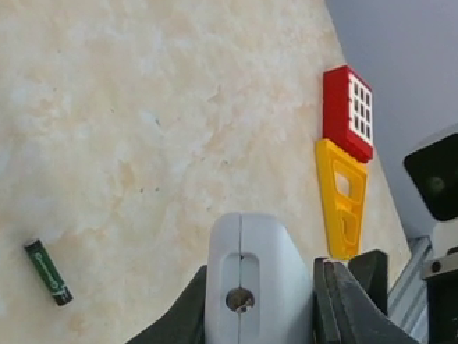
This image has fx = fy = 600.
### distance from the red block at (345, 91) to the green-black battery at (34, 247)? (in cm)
It's about 42.9cm.

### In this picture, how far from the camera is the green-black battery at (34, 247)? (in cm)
Around 35.6cm.

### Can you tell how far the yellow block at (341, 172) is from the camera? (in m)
That's 0.692m.

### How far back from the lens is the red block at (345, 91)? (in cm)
The camera is 68.9cm from the red block at (345, 91).

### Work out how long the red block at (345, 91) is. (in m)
around 0.103m

